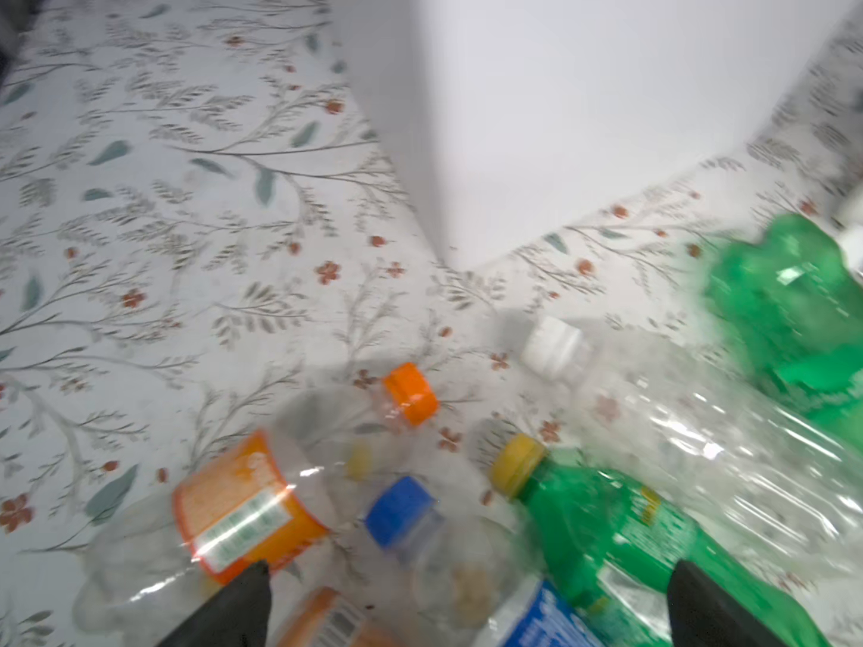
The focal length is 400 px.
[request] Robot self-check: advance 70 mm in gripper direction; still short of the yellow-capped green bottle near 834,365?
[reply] yes
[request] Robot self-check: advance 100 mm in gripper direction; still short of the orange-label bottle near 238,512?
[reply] no
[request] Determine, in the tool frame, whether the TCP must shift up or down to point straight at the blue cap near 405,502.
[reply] down
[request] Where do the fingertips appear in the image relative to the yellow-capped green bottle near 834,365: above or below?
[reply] below
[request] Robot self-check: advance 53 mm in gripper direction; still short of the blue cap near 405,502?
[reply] yes
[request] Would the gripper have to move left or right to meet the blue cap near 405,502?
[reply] left
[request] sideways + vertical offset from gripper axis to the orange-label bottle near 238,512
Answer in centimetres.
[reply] 9.0 cm to the left and 3.7 cm down
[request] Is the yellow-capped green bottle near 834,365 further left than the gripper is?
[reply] no
